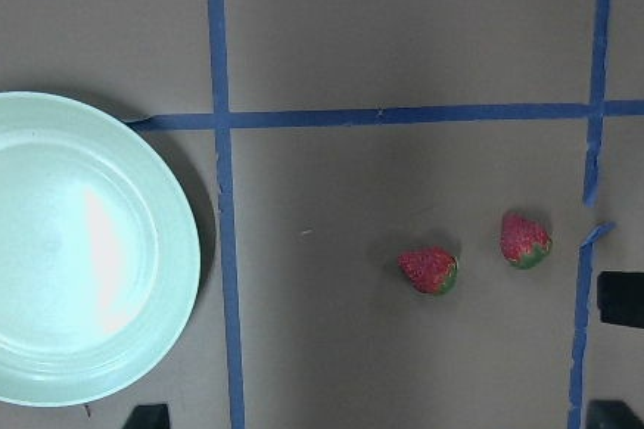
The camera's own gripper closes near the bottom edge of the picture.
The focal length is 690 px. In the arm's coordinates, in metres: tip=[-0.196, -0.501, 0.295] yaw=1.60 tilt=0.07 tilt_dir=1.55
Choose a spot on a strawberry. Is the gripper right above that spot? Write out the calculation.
Strawberry: pixel (428, 269)
Spot straight below the gripper: (323, 218)
Error right in the image ≈ 0.064 m
Error up in the image ≈ -0.030 m
Image right, in the arm's axes = (cos(yaw), sin(yaw)) = (cos(1.60), sin(1.60)) = (-0.029, 1.000)
Image up, in the arm's axes = (-sin(yaw), cos(yaw)) = (-1.000, -0.029)
Move = error right · image right + error up · image up = 0.064 · (-0.029, 1.000) + (-0.030) · (-1.000, -0.029) = (0.028, 0.065) m
Goal = tip + move = (-0.196, -0.501) + (0.028, 0.065) = (-0.168, -0.436) m
Length of the move = √(0.028² + 0.065²) = 0.071 m
Lined up (within 0.02 m)? 0.071 ≥ 0.02, so no
